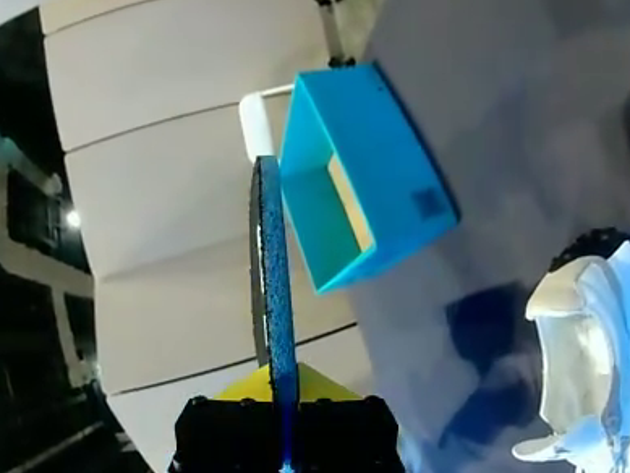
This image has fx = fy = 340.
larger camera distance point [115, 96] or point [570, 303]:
point [115, 96]
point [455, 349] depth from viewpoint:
0.53 m
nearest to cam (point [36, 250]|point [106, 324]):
point [106, 324]
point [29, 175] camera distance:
3.77 m
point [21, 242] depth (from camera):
3.60 m
